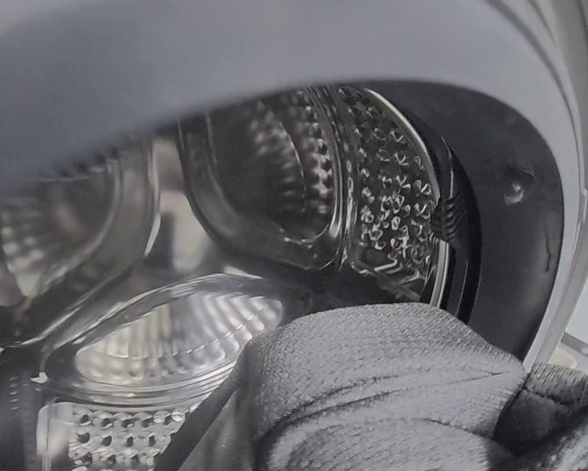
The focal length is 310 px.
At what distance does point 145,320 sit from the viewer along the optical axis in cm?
35.0

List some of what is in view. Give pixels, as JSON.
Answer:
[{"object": "garment", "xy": [417, 436]}]

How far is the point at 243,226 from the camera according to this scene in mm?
364

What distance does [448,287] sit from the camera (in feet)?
0.699

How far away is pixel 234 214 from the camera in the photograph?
0.354 m

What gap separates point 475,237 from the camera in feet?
0.557

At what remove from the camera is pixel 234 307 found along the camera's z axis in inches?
16.16

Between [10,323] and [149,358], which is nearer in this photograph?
[10,323]

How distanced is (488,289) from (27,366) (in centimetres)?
43.9

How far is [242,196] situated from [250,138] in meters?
0.070

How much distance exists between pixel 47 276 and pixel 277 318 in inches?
12.26

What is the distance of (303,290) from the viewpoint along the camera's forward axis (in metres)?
0.460

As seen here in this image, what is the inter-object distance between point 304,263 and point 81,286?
0.284 meters

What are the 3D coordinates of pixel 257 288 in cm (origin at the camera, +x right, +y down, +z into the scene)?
(-4.8, 7.0, 41.2)

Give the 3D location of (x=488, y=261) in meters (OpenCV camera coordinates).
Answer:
(0.114, 0.016, 0.168)

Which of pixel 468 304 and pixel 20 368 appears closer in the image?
pixel 468 304

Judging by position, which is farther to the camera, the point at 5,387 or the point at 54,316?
the point at 54,316

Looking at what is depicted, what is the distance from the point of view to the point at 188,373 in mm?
391
